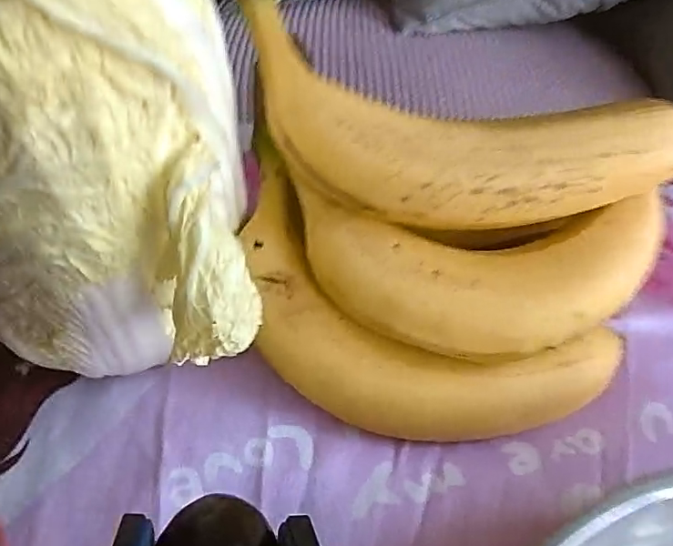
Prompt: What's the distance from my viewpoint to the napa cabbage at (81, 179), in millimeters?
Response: 127 millimeters

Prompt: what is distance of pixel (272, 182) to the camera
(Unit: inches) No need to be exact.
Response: 8 inches

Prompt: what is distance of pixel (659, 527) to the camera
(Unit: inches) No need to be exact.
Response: 6 inches

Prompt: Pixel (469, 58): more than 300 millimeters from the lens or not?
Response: yes

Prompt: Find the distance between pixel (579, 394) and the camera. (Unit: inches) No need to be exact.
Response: 8 inches

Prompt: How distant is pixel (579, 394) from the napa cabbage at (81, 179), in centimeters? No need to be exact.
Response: 20 centimeters

